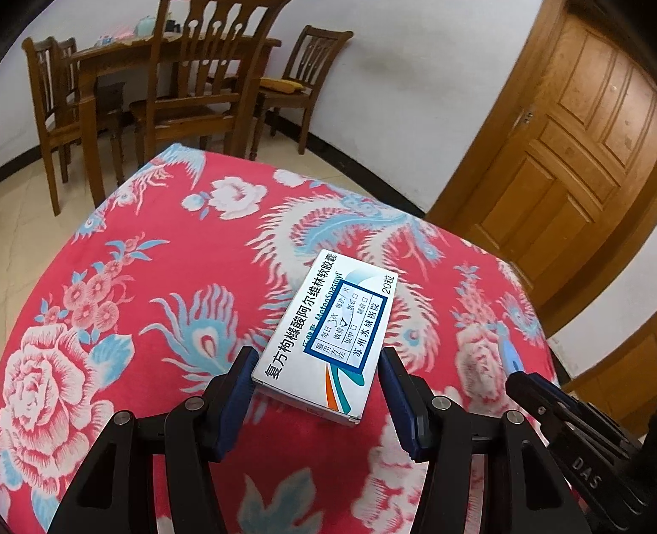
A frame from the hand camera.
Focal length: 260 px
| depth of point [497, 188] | 122.1 centimeters |
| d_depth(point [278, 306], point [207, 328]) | 2.9 centimeters |
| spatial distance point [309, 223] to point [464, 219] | 147.5 centimeters |
